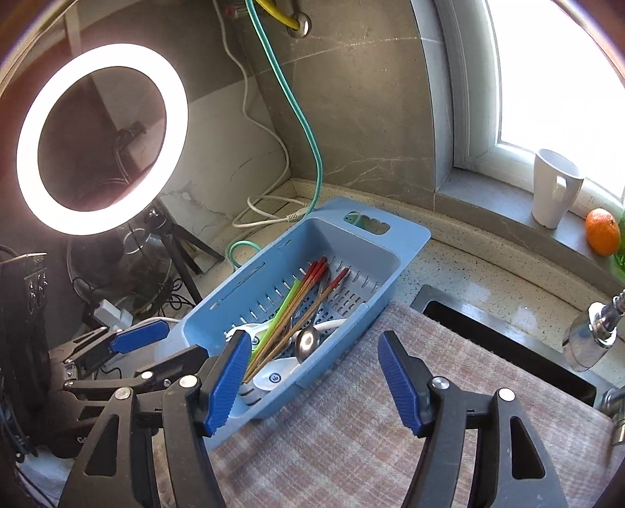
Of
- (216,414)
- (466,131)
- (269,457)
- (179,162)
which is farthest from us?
(179,162)

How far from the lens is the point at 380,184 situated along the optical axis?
1.316ft

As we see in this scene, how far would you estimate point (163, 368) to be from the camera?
4.57 inches

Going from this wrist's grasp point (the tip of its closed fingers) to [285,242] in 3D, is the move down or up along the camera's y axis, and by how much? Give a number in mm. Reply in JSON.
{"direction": "up", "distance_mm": 80}

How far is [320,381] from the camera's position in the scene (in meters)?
0.255

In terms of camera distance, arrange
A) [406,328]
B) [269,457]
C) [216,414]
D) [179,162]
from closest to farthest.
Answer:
[216,414]
[269,457]
[406,328]
[179,162]

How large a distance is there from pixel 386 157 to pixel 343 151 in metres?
0.092

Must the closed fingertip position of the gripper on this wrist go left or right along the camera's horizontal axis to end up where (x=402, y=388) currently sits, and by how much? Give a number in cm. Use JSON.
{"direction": "right", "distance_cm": 3.2}

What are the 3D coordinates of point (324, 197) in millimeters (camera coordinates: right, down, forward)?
(23, -162, 513)

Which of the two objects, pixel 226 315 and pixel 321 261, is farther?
pixel 321 261

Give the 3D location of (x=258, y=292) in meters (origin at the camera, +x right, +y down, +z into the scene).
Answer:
(-0.084, 0.032, 0.359)

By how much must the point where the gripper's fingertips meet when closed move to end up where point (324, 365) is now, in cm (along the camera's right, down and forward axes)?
(0.9, 6.5, 12.0)

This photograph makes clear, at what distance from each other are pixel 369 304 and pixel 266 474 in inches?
8.55

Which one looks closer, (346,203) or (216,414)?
(216,414)

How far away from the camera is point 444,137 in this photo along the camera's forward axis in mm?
291

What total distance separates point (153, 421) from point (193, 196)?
44.4 cm

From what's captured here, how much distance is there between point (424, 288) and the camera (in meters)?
0.325

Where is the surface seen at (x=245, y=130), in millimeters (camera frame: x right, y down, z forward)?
(-143, -293, 425)

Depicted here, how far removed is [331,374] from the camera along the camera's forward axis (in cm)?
25.5

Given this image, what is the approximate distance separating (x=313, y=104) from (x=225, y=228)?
1.024 feet

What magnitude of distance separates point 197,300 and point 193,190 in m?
0.210

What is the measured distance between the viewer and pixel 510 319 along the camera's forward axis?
250mm

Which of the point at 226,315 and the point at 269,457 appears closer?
the point at 269,457

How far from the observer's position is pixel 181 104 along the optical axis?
23.0 cm

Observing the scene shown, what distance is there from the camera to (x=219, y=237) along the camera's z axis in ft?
1.588

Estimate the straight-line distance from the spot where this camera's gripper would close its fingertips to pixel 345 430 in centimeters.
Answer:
15.0

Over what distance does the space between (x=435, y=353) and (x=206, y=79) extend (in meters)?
0.569
